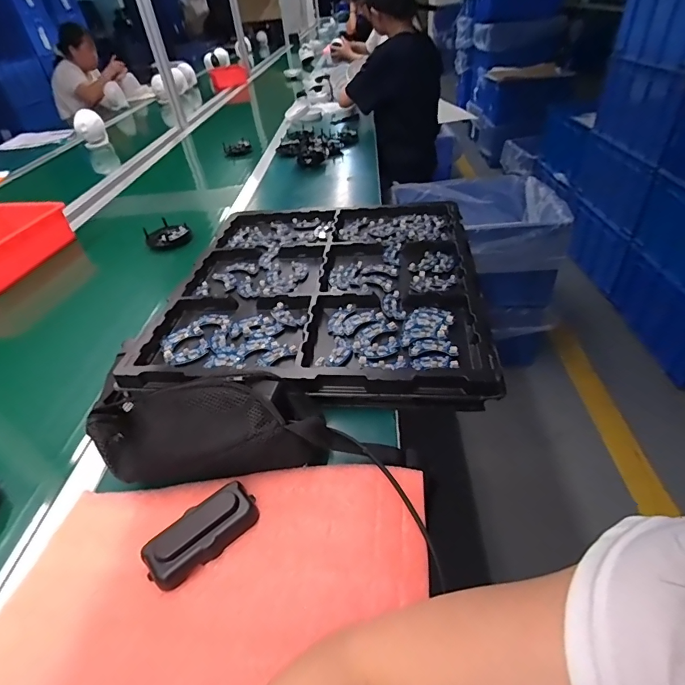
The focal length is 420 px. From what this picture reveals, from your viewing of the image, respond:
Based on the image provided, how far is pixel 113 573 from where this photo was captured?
39.7cm

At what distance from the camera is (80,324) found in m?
1.004

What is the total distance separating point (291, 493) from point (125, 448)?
19.6 centimetres

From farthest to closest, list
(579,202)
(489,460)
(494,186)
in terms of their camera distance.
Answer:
(579,202) → (494,186) → (489,460)

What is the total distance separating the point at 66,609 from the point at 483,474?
1.190 m

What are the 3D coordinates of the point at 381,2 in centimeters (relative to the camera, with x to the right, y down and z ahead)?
(14.5, -127.2, 156.2)

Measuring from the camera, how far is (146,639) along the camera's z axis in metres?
0.356

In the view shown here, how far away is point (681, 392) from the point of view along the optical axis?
5.218 feet

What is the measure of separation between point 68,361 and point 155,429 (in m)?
0.723

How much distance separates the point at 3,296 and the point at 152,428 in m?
0.687

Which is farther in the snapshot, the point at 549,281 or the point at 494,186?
the point at 494,186

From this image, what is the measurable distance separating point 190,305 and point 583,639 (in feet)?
2.149

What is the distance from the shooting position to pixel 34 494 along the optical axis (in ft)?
3.281

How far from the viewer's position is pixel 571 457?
132.1 centimetres

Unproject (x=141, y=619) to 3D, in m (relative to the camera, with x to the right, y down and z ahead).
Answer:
(-0.177, 0.244, 0.368)

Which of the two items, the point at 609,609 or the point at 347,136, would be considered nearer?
the point at 609,609

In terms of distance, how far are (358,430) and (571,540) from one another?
1009 millimetres

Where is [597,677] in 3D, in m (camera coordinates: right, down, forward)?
(0.107, 0.141, 0.176)

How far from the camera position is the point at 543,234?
1.275 meters

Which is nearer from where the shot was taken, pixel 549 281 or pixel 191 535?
pixel 191 535

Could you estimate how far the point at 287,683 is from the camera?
249 millimetres

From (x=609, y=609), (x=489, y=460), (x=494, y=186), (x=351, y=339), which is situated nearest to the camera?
(x=609, y=609)

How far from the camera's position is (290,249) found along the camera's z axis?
0.809 meters
